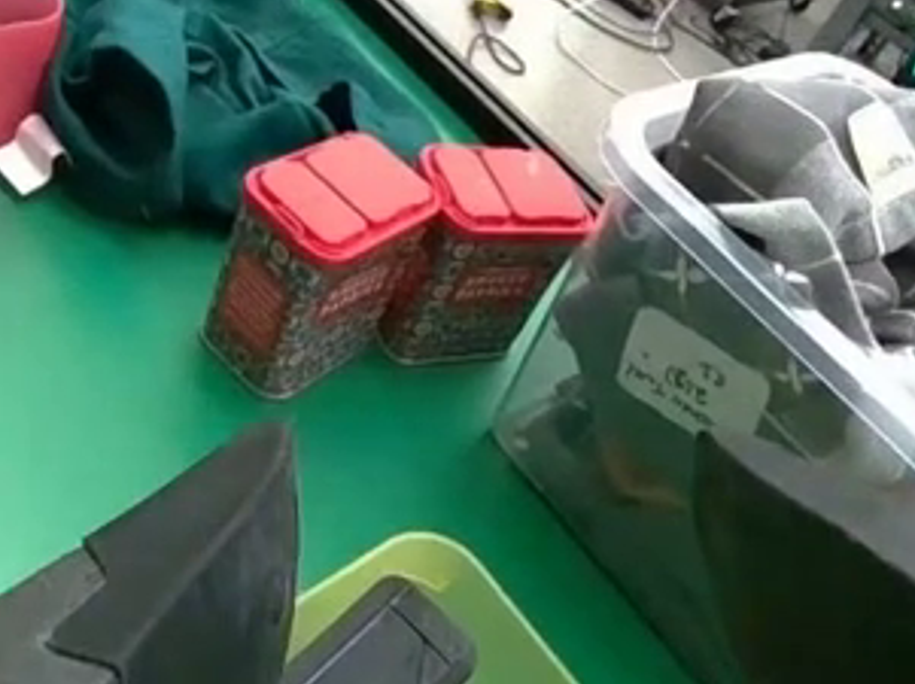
Which side of the image, left or right, is nearer to the teal cloth at pixel (x=208, y=77)?
A. right
B. left
B
To retreat from the teal cloth at pixel (x=208, y=77), should a gripper at the image's centre head right or left in the picture?
A. right
B. left
A
